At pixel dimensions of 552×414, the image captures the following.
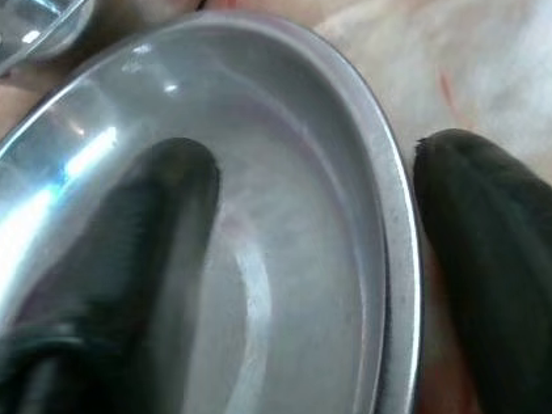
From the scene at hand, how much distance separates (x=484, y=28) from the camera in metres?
0.135

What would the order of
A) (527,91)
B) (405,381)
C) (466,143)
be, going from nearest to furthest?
(405,381) → (466,143) → (527,91)

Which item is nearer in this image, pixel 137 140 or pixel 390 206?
pixel 390 206

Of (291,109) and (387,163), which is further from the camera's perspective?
(291,109)

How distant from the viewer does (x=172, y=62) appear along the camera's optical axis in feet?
0.562

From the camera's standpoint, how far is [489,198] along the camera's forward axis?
0.074m

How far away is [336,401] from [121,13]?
14.6 cm

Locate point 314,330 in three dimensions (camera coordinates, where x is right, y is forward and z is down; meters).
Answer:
(0.009, 0.118, 0.028)

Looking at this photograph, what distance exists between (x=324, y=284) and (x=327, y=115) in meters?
0.038

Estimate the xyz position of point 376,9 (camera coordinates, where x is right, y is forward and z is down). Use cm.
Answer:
(3.1, 16.0, -6.0)

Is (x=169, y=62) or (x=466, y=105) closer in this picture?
(x=466, y=105)

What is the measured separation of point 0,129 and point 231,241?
0.626 feet

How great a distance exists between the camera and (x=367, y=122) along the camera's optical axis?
0.097m

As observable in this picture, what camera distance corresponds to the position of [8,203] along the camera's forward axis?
0.201 metres

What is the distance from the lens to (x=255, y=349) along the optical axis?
12.6cm

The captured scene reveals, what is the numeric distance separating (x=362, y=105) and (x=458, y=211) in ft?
0.100

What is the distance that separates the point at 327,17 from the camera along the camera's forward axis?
17.1cm

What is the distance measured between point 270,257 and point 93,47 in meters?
0.109

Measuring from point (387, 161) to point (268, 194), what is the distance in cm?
6.0

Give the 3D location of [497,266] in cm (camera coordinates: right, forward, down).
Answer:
(2.9, 6.8, 0.8)

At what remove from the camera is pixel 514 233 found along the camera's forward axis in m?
0.066

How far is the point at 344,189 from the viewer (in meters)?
0.121

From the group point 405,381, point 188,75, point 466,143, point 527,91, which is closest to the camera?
point 405,381
